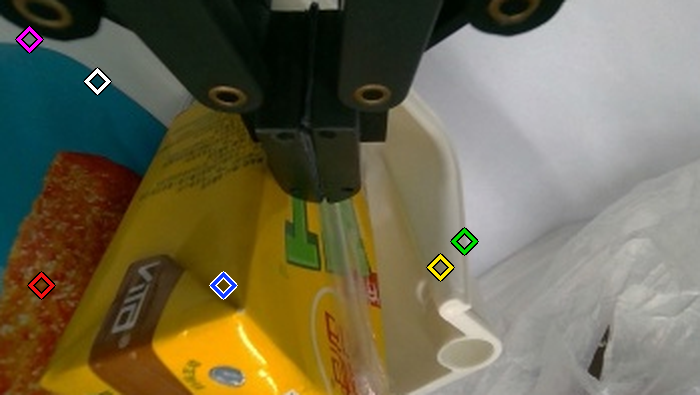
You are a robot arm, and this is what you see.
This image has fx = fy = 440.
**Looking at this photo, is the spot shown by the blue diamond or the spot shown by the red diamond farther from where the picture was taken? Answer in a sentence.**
Of the spot shown by the blue diamond and the spot shown by the red diamond, the more remote from the camera is the spot shown by the red diamond.

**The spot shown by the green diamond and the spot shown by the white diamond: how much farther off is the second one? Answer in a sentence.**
The range offset of the spot shown by the white diamond beyond the spot shown by the green diamond is 0.9 inches.

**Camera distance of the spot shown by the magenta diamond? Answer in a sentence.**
The spot shown by the magenta diamond lies at roughly 5.7 inches from the camera.

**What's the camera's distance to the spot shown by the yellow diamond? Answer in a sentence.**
The spot shown by the yellow diamond lies at roughly 4.7 inches from the camera.

